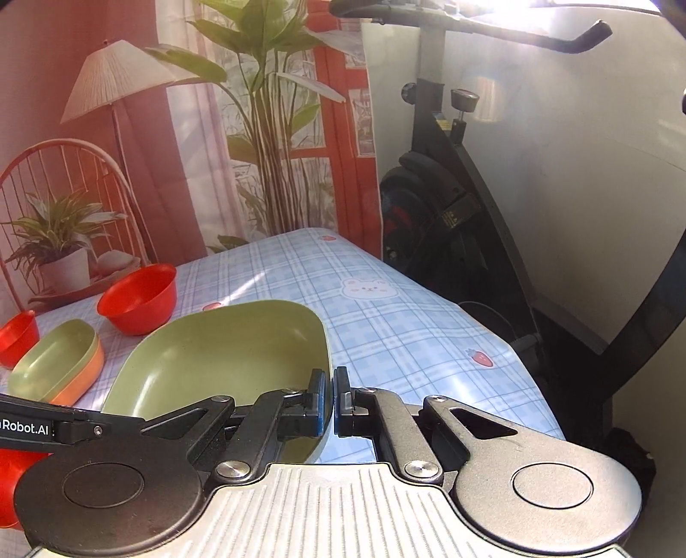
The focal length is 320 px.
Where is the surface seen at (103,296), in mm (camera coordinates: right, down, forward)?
(-295, -4, 344)

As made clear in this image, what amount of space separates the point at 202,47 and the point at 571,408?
873 mm

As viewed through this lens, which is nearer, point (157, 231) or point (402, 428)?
point (402, 428)

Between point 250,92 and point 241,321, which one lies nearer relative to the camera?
point 241,321

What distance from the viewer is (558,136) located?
0.527m

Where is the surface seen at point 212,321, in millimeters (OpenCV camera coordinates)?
(-76, 14, 200)

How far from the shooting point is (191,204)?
57.3cm

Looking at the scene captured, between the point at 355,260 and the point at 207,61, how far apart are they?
0.454 meters

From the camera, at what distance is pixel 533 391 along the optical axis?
24.5 centimetres

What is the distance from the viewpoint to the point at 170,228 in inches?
23.03

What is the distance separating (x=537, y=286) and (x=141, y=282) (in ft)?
2.926

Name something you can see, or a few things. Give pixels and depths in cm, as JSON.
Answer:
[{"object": "plate", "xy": [223, 356], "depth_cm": 19.7}, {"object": "potted plant", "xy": [56, 253], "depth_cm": 49.5}]

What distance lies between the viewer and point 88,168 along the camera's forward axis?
0.447 meters

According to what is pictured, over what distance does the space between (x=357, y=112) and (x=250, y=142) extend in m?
0.222

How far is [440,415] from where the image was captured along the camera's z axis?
0.078 meters

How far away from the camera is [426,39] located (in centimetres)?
45.9

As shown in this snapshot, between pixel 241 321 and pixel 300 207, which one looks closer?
pixel 241 321

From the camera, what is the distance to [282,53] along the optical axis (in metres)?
0.460
